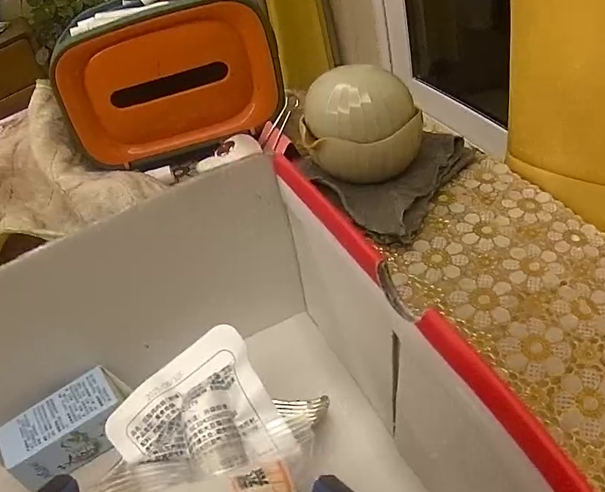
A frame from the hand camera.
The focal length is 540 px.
Tell me how far into the scene the spot at (496, 236) sits, measured from the camera. The spot at (496, 236) sits about 36.3 centimetres away.
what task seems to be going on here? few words putting items in or taking them out of a box
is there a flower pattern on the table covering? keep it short yes, it has flowers
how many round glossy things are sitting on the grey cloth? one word One
How much more depth does the spot at (46, 376) have than the spot at (403, 371)? The spot at (46, 376) sits 5.3 centimetres further back.
What's the range from the camera to the spot @ (94, 290)? Estimated at 25.1 centimetres.
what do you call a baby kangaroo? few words a joey
